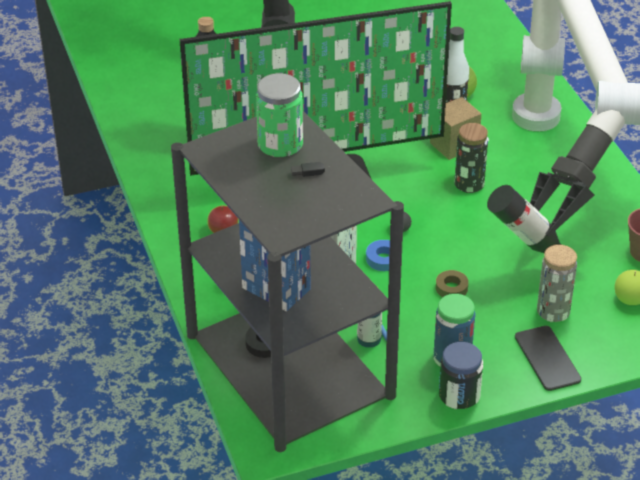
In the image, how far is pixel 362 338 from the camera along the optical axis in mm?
2911

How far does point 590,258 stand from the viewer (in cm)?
309.6

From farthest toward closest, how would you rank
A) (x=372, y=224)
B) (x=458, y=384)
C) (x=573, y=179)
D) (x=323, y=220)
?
(x=372, y=224)
(x=573, y=179)
(x=458, y=384)
(x=323, y=220)

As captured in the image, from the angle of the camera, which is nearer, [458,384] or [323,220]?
[323,220]

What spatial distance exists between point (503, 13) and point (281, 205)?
1365 millimetres

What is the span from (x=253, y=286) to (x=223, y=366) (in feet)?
0.819

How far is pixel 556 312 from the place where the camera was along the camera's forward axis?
2.944m

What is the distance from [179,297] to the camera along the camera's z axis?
3.021 metres

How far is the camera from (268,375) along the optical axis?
9.389 feet

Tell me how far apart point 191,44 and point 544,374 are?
880 millimetres

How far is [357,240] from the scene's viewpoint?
3138 millimetres

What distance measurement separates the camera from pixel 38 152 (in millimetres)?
4523

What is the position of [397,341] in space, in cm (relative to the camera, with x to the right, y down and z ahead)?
(13.2, 17.3, 273.1)

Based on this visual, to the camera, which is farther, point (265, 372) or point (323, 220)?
point (265, 372)

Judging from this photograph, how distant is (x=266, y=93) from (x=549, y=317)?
75.3cm

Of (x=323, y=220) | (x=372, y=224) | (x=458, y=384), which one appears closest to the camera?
(x=323, y=220)

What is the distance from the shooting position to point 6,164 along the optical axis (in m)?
4.484

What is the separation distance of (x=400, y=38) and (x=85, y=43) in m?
0.907

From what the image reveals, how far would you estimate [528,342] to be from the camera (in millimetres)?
2918

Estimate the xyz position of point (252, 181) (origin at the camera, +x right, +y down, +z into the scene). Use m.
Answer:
(-0.109, -0.094, 2.579)

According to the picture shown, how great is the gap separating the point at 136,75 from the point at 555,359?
121.0 centimetres

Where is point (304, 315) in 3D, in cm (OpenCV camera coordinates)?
(-2.6, 12.6, 266.3)
